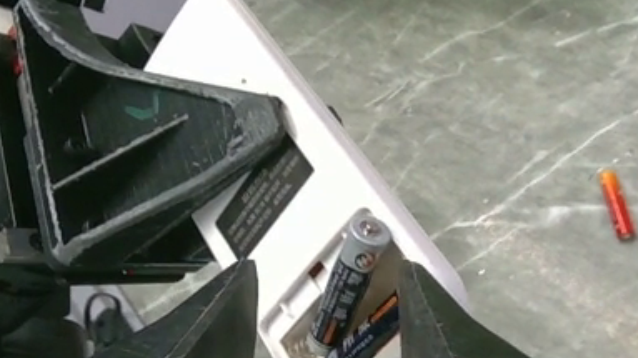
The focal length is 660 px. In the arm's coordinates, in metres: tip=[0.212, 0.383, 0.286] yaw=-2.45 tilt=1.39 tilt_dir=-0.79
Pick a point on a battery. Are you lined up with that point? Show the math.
Battery: at (367, 240)
Going straight down, the gripper lands at: (343, 289)
Error right in the picture ≈ 0.010 m
Error up in the picture ≈ 0.007 m
Picture right, in the arm's axes = (cos(yaw), sin(yaw)) = (cos(-2.45), sin(-2.45)) = (-0.770, -0.638)
Picture up, in the arm's axes = (-sin(yaw), cos(yaw)) = (0.638, -0.770)
Move = error right × picture right + error up × picture up = 0.010 × (-0.770, -0.638) + 0.007 × (0.638, -0.770) = (-0.003, -0.012) m
Goal = tip + move = (0.212, 0.383) + (-0.003, -0.012) = (0.209, 0.371) m
Length of the move = √((-0.003)² + (-0.012)²) = 0.012 m
Lined up (within 0.02 m)? 0.012 < 0.02, so yes
